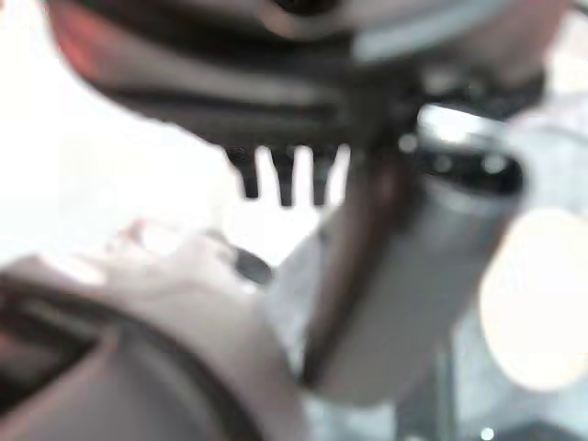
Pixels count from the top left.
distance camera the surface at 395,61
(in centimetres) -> I'd estimate 6.3cm.
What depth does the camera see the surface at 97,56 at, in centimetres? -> 8.0cm.
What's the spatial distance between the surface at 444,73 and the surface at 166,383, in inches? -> Roughly 3.9in.
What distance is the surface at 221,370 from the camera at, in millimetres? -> Roughly 78mm from the viewpoint.
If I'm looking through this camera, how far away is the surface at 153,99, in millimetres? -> Around 86mm.
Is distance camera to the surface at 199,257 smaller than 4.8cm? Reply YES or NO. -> NO
